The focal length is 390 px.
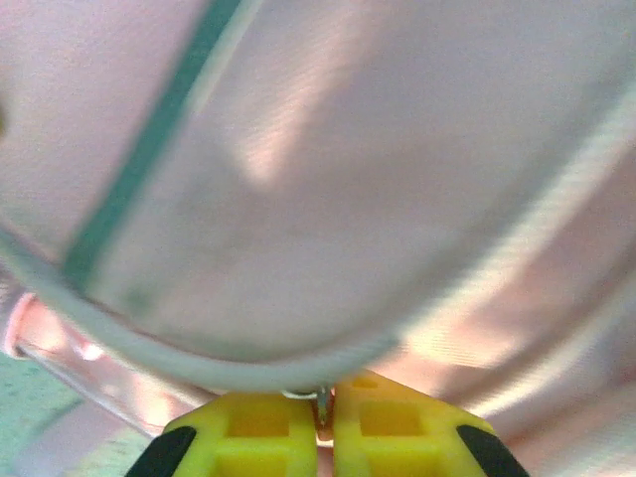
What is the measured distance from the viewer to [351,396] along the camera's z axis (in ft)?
0.24

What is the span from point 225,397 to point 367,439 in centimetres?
2.9

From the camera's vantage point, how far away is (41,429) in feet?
0.67

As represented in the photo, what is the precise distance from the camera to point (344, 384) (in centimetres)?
7.9

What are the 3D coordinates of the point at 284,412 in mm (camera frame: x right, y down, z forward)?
(-6, 31, 70)

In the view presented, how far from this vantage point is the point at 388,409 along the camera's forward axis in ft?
0.23

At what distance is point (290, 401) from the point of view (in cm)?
7.3

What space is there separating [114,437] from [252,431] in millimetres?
169

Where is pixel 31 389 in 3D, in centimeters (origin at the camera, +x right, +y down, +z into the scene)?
(-15.8, 8.1, 21.2)

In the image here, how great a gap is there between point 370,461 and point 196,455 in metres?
0.03

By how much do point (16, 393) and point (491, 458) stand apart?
0.25m

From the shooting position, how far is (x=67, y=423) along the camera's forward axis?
20.3 centimetres

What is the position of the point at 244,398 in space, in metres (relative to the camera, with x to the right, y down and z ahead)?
(-0.014, 0.030, 0.074)

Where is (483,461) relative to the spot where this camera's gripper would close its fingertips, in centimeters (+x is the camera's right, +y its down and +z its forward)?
(2.2, -0.4, -3.9)

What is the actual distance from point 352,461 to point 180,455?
0.03 meters

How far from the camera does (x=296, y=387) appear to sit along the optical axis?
0.07 m

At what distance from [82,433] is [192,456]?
0.19 metres

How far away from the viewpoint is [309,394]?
0.07m

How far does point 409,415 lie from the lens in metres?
0.07
